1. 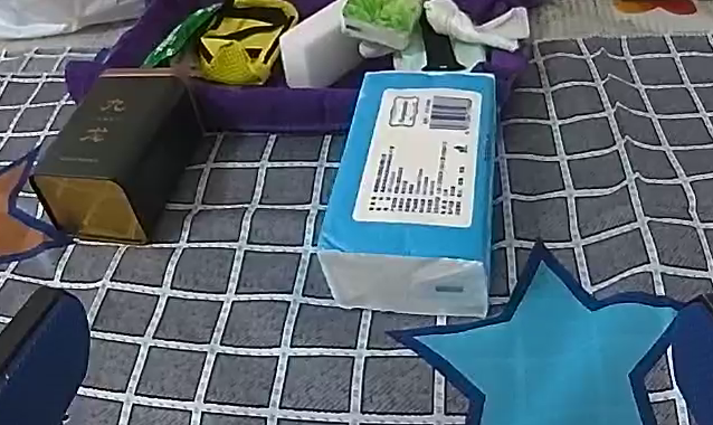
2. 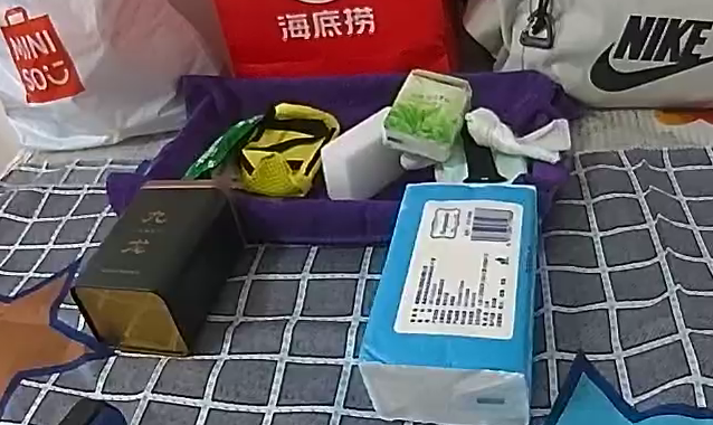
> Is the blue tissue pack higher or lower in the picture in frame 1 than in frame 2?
higher
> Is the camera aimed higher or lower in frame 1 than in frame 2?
lower
